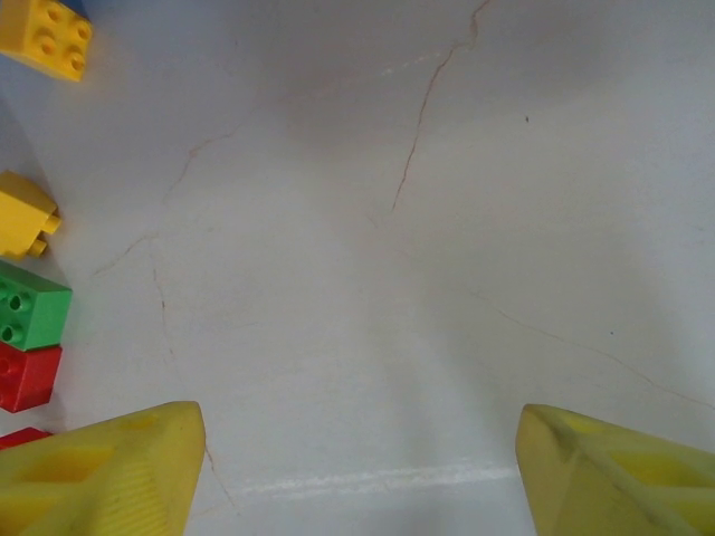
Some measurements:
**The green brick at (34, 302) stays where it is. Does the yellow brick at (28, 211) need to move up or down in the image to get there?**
Down

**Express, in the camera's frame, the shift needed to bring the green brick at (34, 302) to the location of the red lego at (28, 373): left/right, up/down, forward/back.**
Left by 0.006 meters, down by 0.036 meters and forward by 0.005 meters

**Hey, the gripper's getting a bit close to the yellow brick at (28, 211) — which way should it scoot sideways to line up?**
Left

